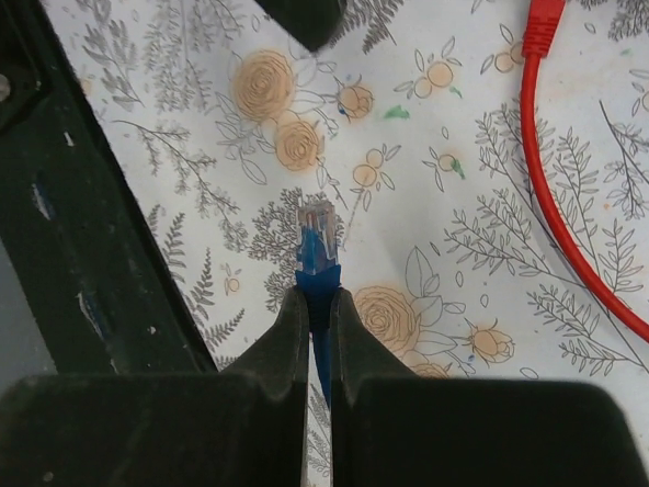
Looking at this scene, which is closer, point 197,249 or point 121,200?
point 197,249

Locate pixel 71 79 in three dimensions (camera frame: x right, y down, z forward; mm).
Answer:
(-176, -114, 298)

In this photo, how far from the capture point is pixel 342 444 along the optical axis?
52mm

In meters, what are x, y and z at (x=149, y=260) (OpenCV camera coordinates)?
(-0.115, 0.011, 0.283)

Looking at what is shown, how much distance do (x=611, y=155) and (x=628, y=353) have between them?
3.45 inches

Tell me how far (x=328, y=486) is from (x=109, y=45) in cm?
30.9

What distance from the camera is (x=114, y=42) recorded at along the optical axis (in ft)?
0.925

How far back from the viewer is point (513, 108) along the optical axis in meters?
0.198

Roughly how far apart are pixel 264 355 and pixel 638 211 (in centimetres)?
17.9

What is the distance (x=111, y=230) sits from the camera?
0.963 feet

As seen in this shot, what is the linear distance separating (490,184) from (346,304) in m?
0.116

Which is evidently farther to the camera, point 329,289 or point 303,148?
point 303,148

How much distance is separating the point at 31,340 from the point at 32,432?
366 mm

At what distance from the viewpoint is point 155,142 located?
0.901 feet

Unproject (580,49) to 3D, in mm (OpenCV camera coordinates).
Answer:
(113, -85, 187)

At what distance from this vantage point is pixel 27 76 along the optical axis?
0.306 metres

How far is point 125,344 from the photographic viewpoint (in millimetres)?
295

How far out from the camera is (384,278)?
22.5cm

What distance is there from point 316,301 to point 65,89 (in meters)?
0.274

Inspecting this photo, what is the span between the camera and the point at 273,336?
0.100m

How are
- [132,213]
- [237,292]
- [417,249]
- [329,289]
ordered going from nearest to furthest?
[329,289] → [417,249] → [237,292] → [132,213]

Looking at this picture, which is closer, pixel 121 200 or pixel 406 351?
pixel 406 351

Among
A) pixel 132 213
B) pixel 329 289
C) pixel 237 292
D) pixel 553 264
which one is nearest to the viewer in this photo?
pixel 329 289
